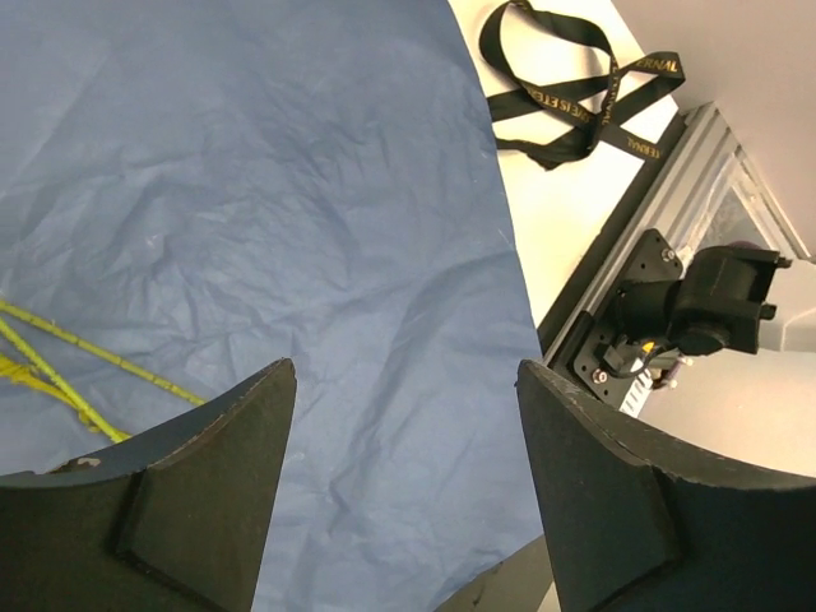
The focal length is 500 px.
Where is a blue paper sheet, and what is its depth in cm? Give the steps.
Position in the image: (245, 184)
Edge pixels: (22, 306), (528, 306)
Size in pixels = 528 - 22 = 506 px
Real size: about 37.6 cm
Distance from the camera = focal length * real size / size in pixels = 500 * 37.6 / 506 = 37.2 cm
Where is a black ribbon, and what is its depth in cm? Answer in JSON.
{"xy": [559, 98], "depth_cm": 49.6}
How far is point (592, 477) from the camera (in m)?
0.092
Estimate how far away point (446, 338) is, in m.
0.426
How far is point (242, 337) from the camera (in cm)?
35.5
